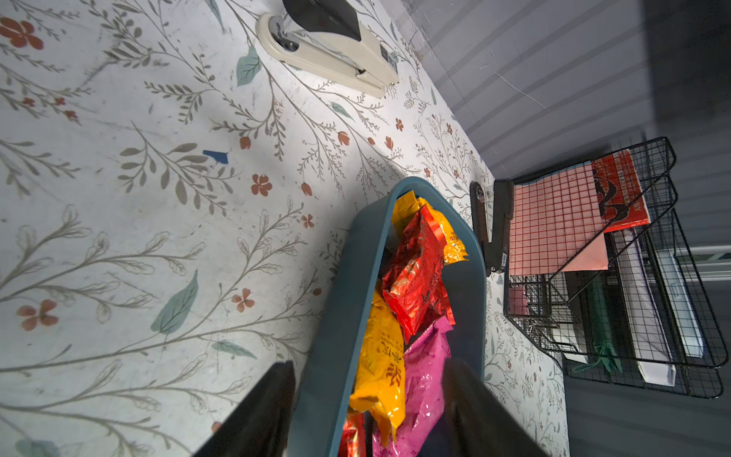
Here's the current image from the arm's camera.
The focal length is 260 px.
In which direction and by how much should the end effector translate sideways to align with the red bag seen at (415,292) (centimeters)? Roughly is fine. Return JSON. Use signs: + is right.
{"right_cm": 4}

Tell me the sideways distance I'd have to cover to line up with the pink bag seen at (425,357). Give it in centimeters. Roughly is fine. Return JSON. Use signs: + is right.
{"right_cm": 5}

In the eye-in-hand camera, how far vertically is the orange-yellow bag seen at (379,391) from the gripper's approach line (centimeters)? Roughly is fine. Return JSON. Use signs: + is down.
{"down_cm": 6}

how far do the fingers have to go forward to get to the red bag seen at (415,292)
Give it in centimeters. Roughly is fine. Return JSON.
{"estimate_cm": 9}

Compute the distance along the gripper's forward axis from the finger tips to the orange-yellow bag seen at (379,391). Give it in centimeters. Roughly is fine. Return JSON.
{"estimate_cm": 3}

